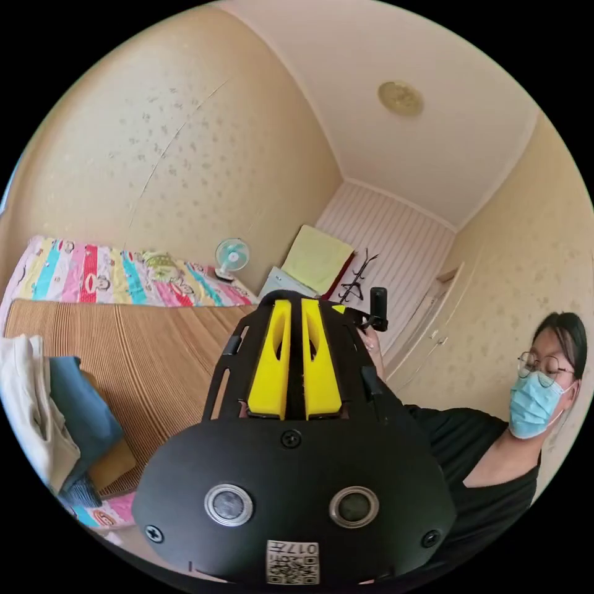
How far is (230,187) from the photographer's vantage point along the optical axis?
152.6cm

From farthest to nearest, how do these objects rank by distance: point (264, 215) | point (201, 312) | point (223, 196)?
point (264, 215) → point (223, 196) → point (201, 312)

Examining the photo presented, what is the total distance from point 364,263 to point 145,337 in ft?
9.271

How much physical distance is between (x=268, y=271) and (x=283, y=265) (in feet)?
0.930

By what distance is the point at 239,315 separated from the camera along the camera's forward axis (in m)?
1.355

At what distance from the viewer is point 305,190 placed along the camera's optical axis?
238.4cm

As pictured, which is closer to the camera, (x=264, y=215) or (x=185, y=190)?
(x=185, y=190)

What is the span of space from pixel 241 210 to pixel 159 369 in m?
1.858

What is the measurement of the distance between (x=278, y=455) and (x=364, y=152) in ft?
10.272

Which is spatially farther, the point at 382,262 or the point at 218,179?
the point at 382,262

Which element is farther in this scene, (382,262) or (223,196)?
(382,262)

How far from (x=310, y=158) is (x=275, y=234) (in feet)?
4.228

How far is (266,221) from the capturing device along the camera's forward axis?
7.203ft

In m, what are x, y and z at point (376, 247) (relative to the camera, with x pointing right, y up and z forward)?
(1.293, 0.938, 2.704)

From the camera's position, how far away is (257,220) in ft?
6.779

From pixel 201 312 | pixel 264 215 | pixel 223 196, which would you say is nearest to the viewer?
pixel 201 312

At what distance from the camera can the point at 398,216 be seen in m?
2.604

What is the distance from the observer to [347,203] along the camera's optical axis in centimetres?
288.6

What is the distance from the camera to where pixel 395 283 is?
2.595 meters

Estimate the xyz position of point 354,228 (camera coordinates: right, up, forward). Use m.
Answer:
(0.956, 1.328, 2.831)

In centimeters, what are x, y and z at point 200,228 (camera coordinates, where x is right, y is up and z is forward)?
(-103.9, 78.1, 155.6)

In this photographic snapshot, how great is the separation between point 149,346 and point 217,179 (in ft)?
5.349

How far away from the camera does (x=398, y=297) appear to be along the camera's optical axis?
257.7 cm
